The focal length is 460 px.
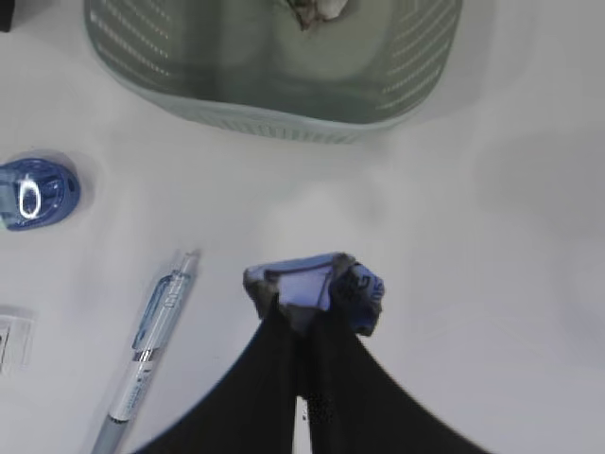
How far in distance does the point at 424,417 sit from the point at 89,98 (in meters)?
0.269

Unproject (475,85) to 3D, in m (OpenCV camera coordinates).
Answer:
(0.104, -0.074, 0.282)

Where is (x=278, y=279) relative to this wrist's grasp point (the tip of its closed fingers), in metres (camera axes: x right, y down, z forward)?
(-0.005, -0.008, -0.009)

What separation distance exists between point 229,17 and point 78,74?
94mm

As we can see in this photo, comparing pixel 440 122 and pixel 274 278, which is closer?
pixel 274 278

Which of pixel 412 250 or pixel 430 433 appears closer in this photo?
pixel 430 433

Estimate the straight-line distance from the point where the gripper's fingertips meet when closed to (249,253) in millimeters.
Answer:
154

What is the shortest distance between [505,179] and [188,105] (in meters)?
0.192

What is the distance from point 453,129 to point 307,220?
0.103m

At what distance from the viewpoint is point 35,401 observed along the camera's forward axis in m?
0.262

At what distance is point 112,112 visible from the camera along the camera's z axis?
0.274 m

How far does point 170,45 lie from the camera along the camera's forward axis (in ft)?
0.873

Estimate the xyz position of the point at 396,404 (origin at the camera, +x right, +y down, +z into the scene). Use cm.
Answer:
(1.4, 3.0, 7.1)

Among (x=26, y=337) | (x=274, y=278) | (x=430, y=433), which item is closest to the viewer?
(x=430, y=433)

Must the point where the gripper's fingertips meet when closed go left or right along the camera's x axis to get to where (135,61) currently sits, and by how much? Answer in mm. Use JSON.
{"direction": "left", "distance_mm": 81}

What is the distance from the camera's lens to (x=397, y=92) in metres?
0.248

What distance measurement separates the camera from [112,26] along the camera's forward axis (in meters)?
0.206

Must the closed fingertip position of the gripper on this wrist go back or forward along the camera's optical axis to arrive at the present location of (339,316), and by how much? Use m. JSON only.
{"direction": "back", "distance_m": 0.018}

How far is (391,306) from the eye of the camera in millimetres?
272

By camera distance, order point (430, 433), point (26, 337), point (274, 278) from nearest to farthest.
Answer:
point (430, 433), point (274, 278), point (26, 337)

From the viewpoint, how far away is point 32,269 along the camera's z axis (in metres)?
0.267

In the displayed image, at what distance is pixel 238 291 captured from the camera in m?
0.270

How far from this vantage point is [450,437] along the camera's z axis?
0.204 feet

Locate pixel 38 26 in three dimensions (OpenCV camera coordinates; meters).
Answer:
(-0.157, -0.107, 0.276)

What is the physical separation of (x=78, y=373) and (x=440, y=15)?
26.7 centimetres

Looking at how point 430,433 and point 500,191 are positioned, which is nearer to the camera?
point 430,433

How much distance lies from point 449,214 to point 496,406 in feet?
0.372
